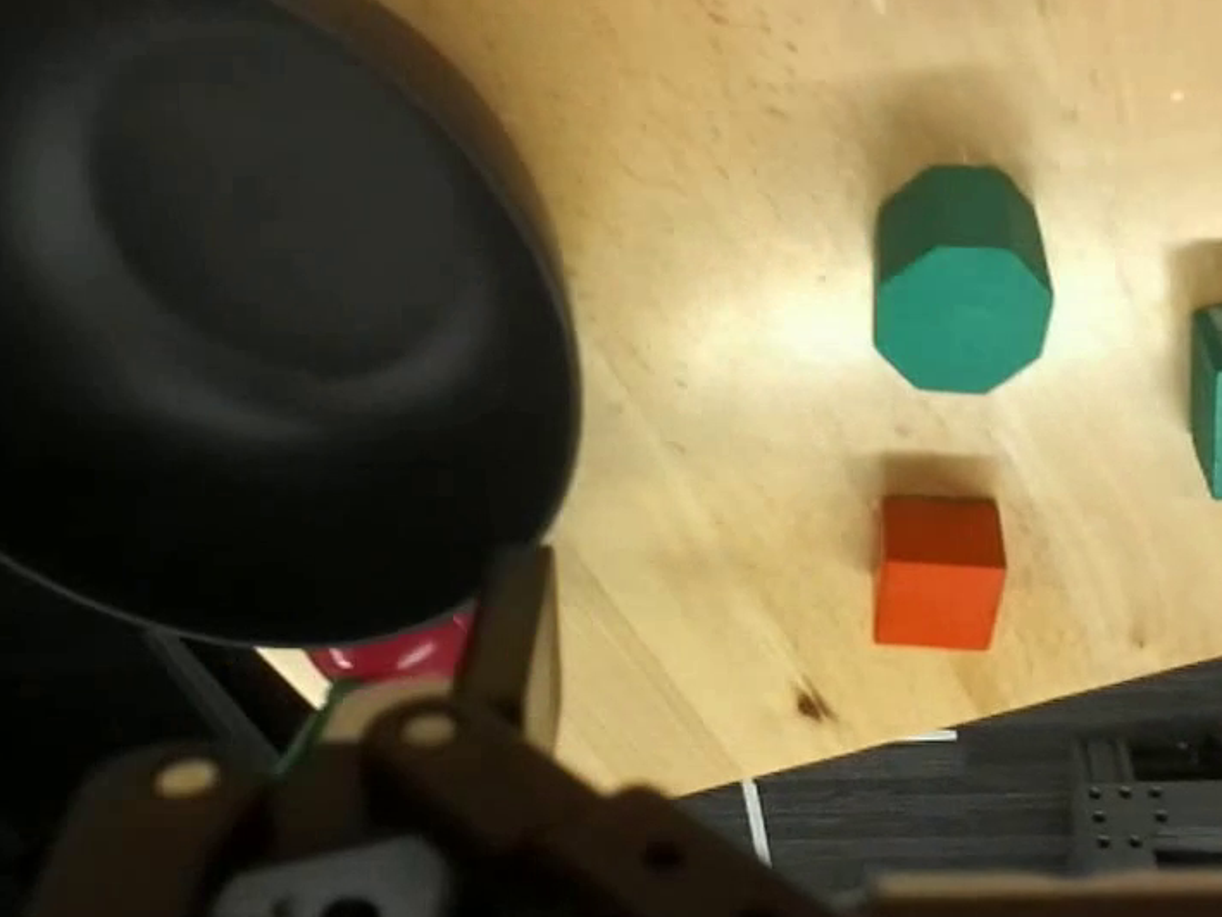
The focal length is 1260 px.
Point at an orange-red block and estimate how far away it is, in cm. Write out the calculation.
Position in the image: (943, 552)
Edge pixels: (937, 648), (944, 498)
Apparent size = √((944 − 937)² + (648 − 498)²) = 150 px
Actual size ≈ 4.4 cm
Depth = focal length × actual size / apparent size = 1260 × 4.4 / 150 = 37.0 cm
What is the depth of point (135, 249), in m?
0.321
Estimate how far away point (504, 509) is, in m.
0.304
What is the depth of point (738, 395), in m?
0.352
